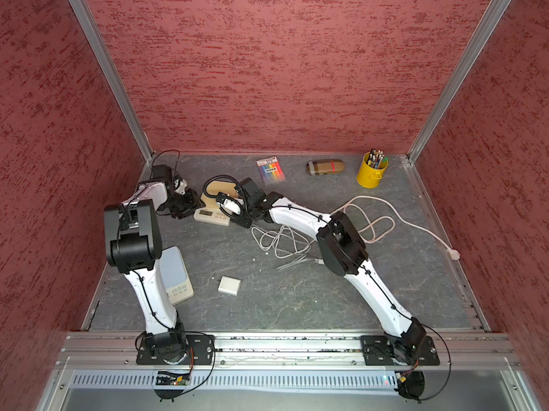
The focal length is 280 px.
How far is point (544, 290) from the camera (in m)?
0.673
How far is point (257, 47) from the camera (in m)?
0.890
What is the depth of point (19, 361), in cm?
62.5
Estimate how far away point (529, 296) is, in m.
0.713
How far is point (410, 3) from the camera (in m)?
0.798
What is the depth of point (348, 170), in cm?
117.6
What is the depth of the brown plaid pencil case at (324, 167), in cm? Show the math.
Actual span ≈ 16.5 cm
Edge pixels: (305, 167), (344, 167)
Apparent span = 344 - 305 = 39 px
Distance = focal length * actual span / apparent span = 280 * 16.5 / 39 = 118.5 cm
